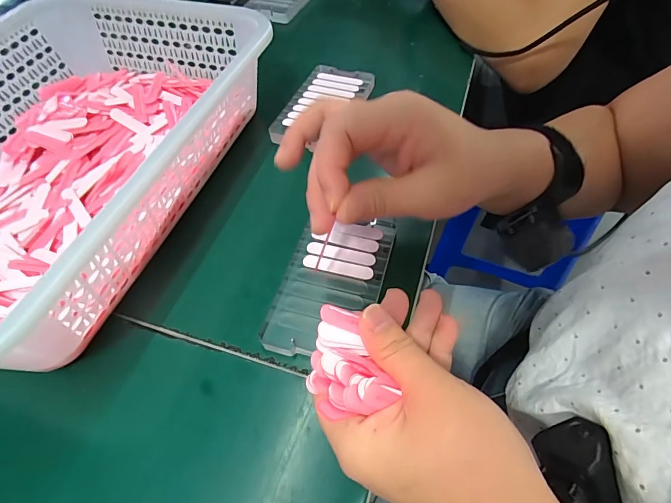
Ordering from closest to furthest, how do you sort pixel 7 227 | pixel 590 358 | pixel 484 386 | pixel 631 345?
pixel 631 345 < pixel 590 358 < pixel 7 227 < pixel 484 386

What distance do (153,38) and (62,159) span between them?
0.161 metres

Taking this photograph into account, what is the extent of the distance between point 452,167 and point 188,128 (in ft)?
0.582

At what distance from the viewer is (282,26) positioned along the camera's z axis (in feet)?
1.650

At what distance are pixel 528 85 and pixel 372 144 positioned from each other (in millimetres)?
308

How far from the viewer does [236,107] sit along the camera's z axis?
341 mm

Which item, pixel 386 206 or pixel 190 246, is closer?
pixel 386 206

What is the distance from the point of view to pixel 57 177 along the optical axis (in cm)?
32.9

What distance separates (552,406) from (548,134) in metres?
0.185

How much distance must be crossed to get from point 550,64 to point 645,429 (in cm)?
36.0

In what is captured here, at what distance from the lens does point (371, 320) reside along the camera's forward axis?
0.184m

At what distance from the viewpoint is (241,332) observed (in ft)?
0.824

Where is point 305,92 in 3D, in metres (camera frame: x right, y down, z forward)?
(-0.031, -0.164, 0.392)

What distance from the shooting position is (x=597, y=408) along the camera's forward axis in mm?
192

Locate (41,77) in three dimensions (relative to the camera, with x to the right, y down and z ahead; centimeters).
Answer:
(-30.5, -18.0, 39.1)

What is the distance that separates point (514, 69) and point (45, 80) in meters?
0.491

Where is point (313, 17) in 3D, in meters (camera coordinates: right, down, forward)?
(-0.030, -0.316, 0.515)

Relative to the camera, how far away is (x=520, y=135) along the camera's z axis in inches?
10.03

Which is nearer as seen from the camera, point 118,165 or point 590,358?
point 590,358

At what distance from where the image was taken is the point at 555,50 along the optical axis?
0.377 metres

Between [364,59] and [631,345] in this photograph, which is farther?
[364,59]

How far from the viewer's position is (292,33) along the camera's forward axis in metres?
0.494

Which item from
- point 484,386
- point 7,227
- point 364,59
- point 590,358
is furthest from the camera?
point 364,59
